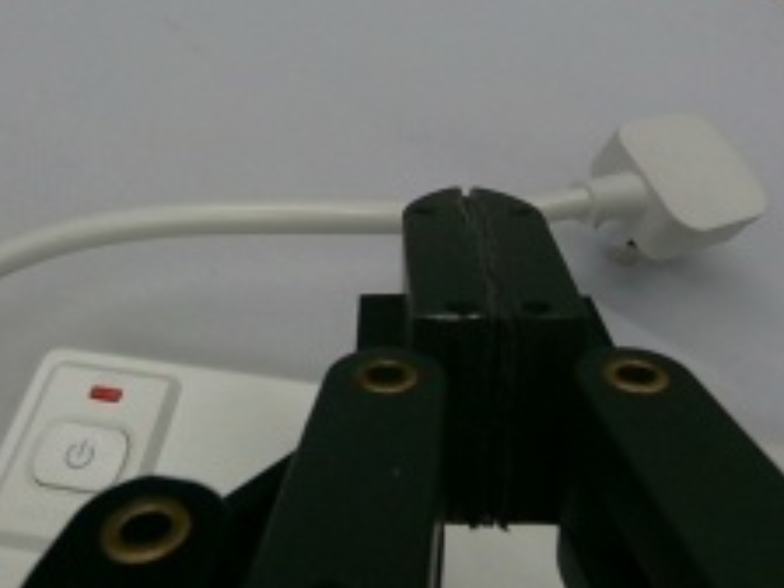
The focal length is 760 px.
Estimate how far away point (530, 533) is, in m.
0.144
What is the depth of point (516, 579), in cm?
14.2
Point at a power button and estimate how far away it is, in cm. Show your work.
Location: (78, 453)
Endpoints: (38, 451), (121, 463)
Size in pixels = sqrt((121 - 38)^2 + (463 - 451)^2) = 84 px
Physical size: about 1.7 cm
Depth = focal length * physical size / size in pixels = 760 * 1.7 / 84 = 15.4 cm
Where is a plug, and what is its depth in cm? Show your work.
Location: (673, 187)
Endpoints: (614, 138), (718, 242)
Size in pixels = sqrt((718 - 614)^2 + (242 - 138)^2) = 147 px
Physical size: about 3.8 cm
Depth = focal length * physical size / size in pixels = 760 * 3.8 / 147 = 19.6 cm
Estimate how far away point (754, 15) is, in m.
0.300
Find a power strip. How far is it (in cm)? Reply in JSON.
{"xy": [120, 418], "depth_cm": 15.7}
